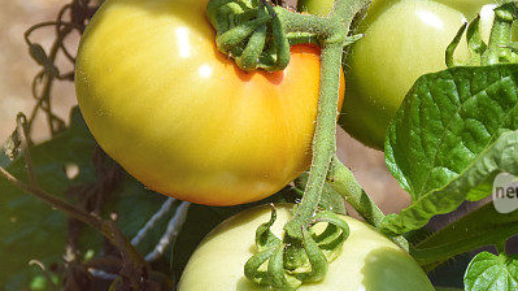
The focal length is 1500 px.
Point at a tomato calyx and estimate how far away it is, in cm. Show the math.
Location: (295, 252)
Edge pixels: (247, 276), (348, 227)
Apparent size = √((348 - 247)² + (276 - 227)²) = 112 px
Real size ≈ 3.0 cm
Depth = focal length × real size / apparent size = 1500 × 3.0 / 112 = 40.2 cm
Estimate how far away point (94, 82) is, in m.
0.428
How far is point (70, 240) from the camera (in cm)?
58.0
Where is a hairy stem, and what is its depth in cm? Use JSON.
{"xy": [340, 30], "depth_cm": 42.1}
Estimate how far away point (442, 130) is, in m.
0.416
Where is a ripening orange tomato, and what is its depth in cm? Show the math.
Location: (191, 98)
Edge pixels: (90, 22), (295, 176)
Apparent size = √((295 - 90)² + (176 - 22)²) = 256 px
Real size ≈ 7.2 cm
Depth = focal length × real size / apparent size = 1500 × 7.2 / 256 = 42.2 cm
